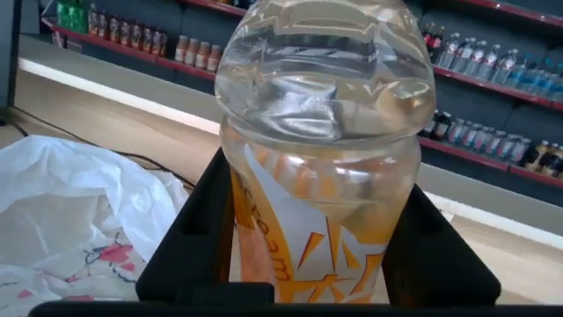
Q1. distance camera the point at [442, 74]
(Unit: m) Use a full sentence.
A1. The point at [442, 74] sits 1.68 meters from the camera.

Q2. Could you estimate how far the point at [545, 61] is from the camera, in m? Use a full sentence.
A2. Along the camera's viewing axis, the point at [545, 61] is 1.63 meters out.

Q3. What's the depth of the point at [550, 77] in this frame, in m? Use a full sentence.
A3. The distance from the camera to the point at [550, 77] is 1.59 meters.

